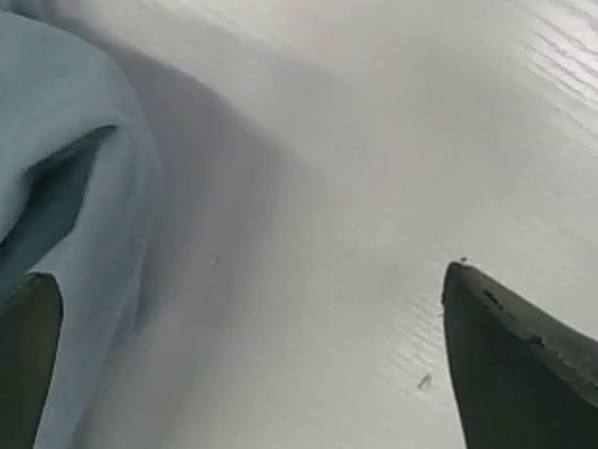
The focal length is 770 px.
<question>What's the camera's distance to the spot at (457,287)? (Unit: cm) Leave out the unit.</question>
<answer>14.1</answer>
<question>How far into the scene is the spot at (403,368), counting from the camera? (Unit: cm) Leave out the unit.</question>
<answer>28.3</answer>
<question>Camera-to-spot at (179,60) range? (Unit: cm) Leave out the unit.</question>
<answer>27.4</answer>
